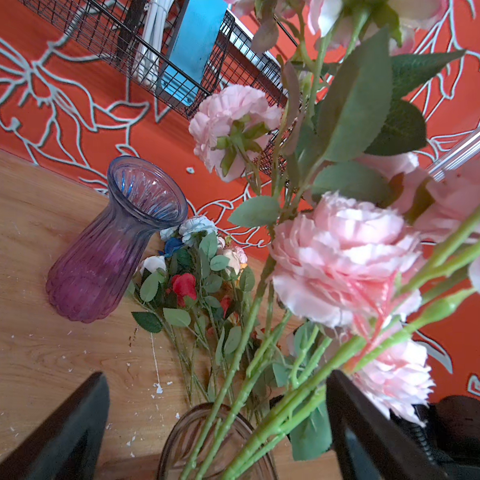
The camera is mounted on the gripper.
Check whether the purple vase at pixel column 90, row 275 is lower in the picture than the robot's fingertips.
no
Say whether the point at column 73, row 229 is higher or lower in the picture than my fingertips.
higher
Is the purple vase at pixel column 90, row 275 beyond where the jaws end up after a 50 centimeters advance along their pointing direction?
no
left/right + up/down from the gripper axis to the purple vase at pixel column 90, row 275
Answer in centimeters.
left: 15.3 centimeters, then down: 11.0 centimeters
